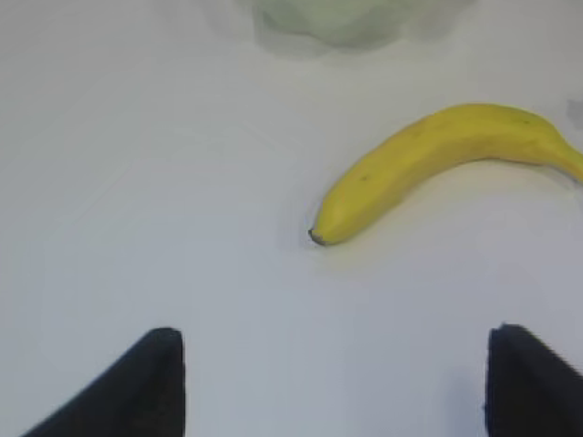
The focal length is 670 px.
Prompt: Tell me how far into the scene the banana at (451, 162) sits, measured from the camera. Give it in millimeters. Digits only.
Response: 467

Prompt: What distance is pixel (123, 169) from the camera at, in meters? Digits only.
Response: 0.496

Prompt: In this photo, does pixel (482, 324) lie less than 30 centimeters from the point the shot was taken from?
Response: Nope.

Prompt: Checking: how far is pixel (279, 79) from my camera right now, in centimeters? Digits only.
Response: 54.7

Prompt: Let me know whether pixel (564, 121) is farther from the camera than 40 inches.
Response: Nope.

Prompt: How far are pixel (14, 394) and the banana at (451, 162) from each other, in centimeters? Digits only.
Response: 31.3

